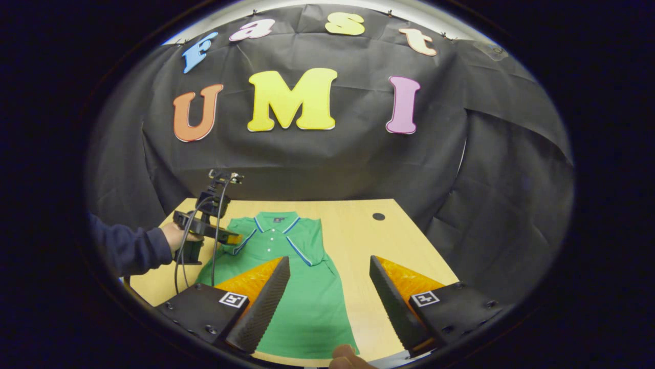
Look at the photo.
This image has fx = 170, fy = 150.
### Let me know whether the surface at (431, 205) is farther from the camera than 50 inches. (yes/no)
No.

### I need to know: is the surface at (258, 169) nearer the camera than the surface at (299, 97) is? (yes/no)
No.

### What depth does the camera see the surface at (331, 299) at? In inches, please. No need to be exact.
The surface at (331, 299) sits about 12 inches away.

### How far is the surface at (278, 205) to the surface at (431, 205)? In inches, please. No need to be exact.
My estimate is 33 inches.

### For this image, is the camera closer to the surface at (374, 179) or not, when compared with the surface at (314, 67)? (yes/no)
No.

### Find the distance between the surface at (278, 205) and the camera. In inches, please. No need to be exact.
Looks like 28 inches.

